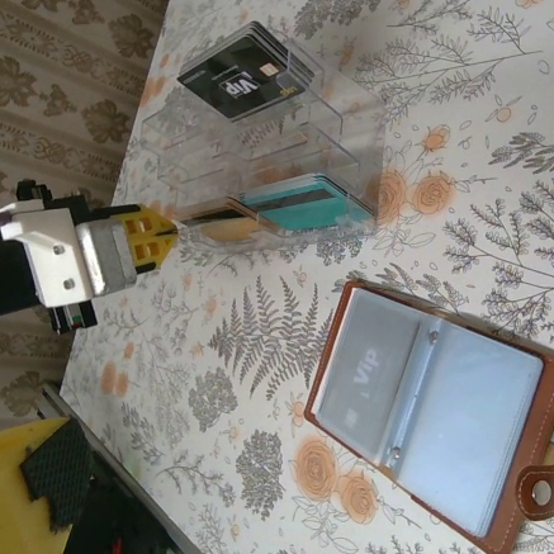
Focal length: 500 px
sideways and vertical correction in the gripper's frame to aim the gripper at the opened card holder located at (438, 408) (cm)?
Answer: 6.2 cm to the right; 12.5 cm down
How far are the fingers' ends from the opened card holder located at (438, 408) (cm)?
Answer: 19.9 cm
